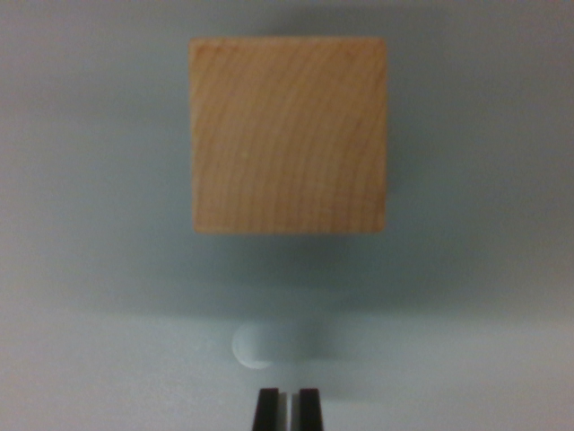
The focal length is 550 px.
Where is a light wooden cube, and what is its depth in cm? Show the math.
Pixel: (290, 109)
Opposite edges: (287, 38), (287, 233)
Apparent size = 233 - 38 = 195 px
Physical size: about 4.3 cm
Depth = focal length * physical size / apparent size = 550 * 4.3 / 195 = 12.1 cm
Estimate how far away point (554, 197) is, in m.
0.167
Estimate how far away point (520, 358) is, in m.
0.170
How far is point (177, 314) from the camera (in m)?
0.168
